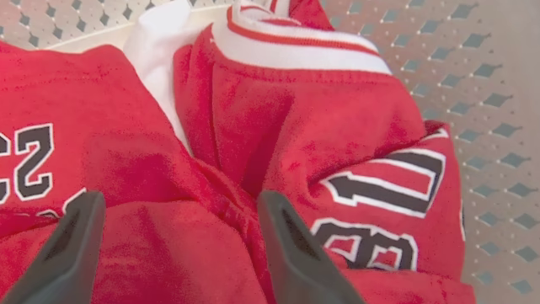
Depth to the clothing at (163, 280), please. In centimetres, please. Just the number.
13.6
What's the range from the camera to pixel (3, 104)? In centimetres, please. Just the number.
16.3
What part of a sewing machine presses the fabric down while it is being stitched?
The presser foot
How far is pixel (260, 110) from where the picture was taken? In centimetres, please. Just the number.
15.7
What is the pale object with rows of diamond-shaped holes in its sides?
A laundry basket
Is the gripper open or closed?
The gripper is open, with a gap between its two fingers.
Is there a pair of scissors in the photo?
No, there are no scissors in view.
